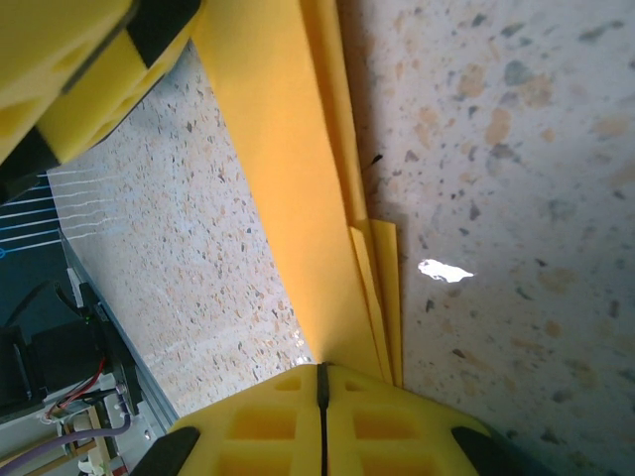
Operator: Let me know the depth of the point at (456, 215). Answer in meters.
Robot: Around 0.059 m.
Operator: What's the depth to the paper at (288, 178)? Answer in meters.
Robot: Around 0.083 m.
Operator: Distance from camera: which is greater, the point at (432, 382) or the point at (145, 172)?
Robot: The point at (145, 172).
